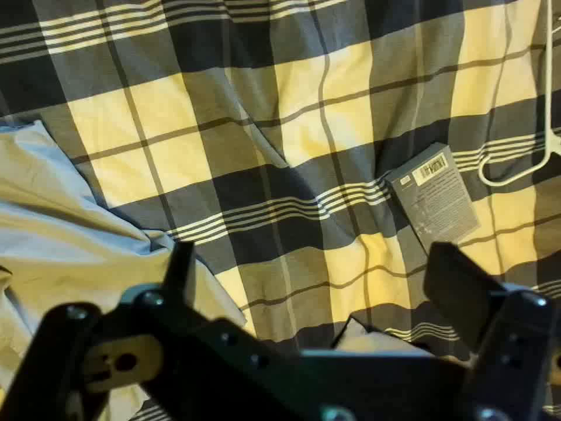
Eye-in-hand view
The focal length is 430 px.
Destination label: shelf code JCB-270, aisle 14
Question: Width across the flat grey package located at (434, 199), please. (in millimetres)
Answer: 107mm.

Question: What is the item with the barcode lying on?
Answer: The plaid fabric

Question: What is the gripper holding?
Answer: The gripper doesn't appear to be holding anything.

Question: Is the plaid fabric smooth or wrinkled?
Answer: It is wrinkled.

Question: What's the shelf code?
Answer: JCB-270

